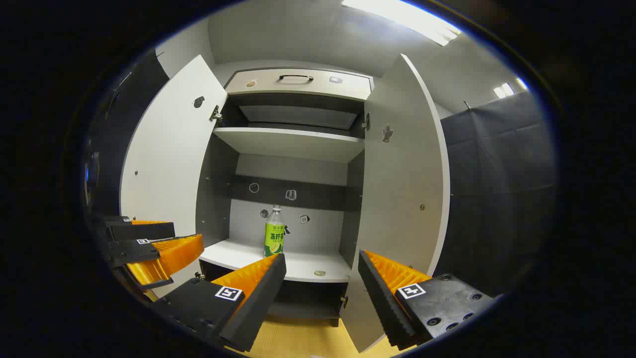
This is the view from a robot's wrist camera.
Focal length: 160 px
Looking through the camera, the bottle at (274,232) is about 43.1 cm away.
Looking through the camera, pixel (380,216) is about 28.9 cm away.
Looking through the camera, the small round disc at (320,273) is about 38.3 cm away.
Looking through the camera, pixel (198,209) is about 36.2 cm away.
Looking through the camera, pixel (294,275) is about 35.5 cm away.
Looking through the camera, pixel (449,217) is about 68.2 cm away.
